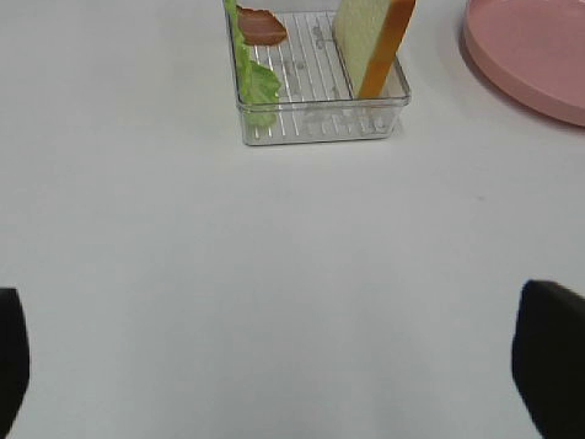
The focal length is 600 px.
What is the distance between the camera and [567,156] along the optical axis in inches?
19.72

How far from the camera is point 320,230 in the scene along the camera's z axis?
43.6 cm

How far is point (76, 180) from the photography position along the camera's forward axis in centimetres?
44.3

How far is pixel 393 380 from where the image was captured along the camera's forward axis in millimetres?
377

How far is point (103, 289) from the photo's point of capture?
0.394 metres

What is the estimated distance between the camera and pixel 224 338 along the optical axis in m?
0.382

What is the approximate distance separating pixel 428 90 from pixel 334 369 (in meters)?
0.276

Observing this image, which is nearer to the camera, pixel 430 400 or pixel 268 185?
pixel 430 400

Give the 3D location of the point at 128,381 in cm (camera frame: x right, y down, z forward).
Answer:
(-9.6, 9.4, 36.1)

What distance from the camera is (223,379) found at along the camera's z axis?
0.367m

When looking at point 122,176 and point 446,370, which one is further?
point 122,176

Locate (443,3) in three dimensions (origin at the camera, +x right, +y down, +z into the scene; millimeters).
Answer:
(155, -222, 616)

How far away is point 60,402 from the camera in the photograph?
1.151 ft

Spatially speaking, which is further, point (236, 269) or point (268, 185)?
point (268, 185)

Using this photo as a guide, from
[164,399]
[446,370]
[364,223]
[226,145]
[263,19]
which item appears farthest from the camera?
[263,19]

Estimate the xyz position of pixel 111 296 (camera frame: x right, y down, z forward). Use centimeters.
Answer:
(-11.6, 4.9, 39.1)

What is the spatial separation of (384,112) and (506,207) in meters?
0.116

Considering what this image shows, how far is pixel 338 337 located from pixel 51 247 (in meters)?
0.200

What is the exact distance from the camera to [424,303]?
1.345 feet

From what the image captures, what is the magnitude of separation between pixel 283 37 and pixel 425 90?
0.462 ft

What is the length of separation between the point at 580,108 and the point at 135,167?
355 mm

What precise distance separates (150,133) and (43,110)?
9.0 centimetres

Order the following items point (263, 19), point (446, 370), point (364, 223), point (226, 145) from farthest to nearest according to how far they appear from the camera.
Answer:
point (263, 19)
point (226, 145)
point (364, 223)
point (446, 370)
